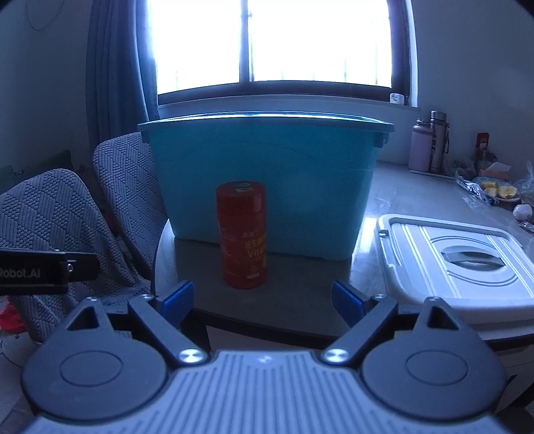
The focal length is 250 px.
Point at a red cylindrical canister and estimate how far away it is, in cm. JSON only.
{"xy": [242, 233], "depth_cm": 24.1}
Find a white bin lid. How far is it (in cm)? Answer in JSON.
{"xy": [450, 263], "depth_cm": 27.2}
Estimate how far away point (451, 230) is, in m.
0.353
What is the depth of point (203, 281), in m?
0.284
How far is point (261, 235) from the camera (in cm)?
25.5
